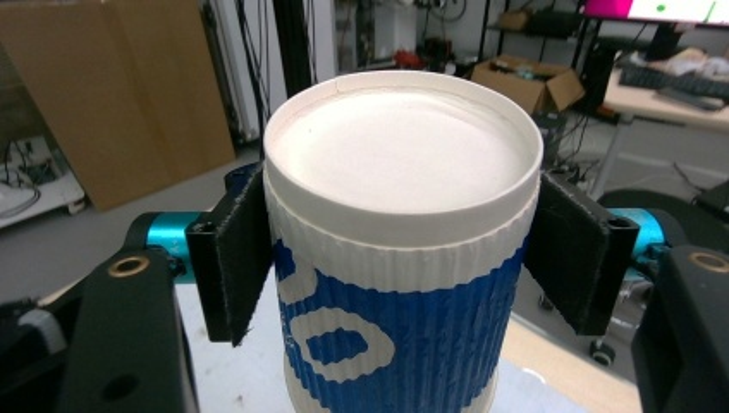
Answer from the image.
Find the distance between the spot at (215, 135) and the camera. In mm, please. Looks like 2052 mm.
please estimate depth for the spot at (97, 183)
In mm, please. About 1757 mm.
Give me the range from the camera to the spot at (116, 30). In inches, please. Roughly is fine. 61 in from the camera.
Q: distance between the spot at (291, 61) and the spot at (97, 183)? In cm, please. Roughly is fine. Roughly 115 cm.
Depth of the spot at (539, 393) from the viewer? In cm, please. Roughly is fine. Close to 43 cm.
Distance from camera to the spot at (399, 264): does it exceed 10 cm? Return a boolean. False
